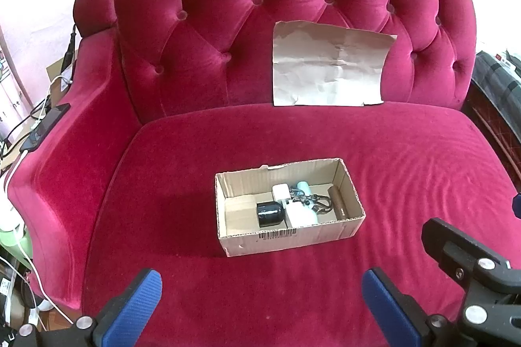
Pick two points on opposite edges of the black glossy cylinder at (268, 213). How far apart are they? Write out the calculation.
Real span ~ 4.3 cm
Endpoints: (257, 215), (284, 211)
Span in the image = sqrt((284 - 257)**2 + (215 - 211)**2) = 27 px
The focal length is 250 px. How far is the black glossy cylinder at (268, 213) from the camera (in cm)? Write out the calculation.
Distance = focal length * real span / span in the image = 250 * 4.3 / 27 = 39.8 cm
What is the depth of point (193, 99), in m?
0.604
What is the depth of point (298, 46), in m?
0.494
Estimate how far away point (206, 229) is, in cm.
40.4
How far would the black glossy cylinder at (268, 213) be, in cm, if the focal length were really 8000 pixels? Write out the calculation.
Distance = focal length * real span / span in the image = 8000 * 4.3 / 27 = 1274.1 cm
